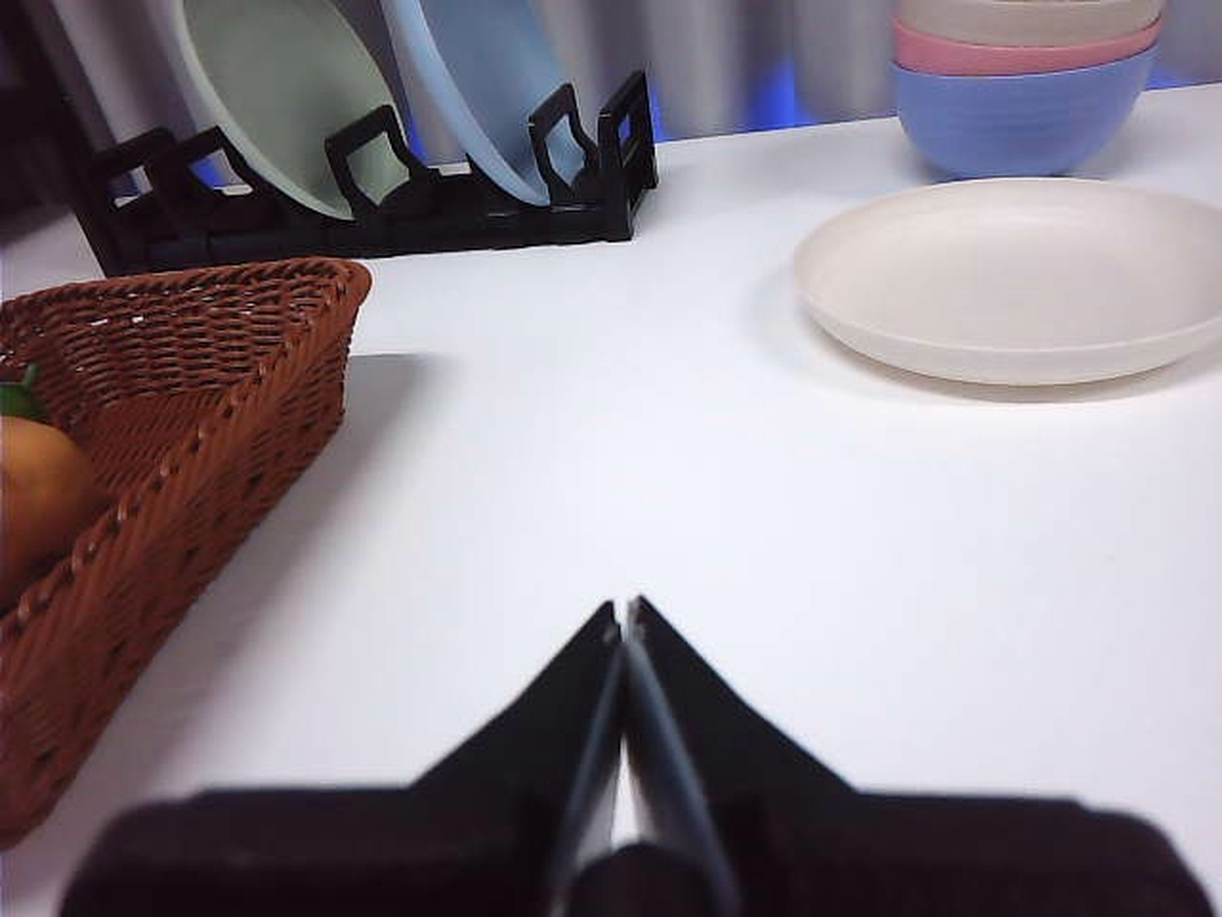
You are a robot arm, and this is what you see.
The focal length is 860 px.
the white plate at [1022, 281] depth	16.8 inches
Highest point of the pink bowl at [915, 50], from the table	3.6 inches
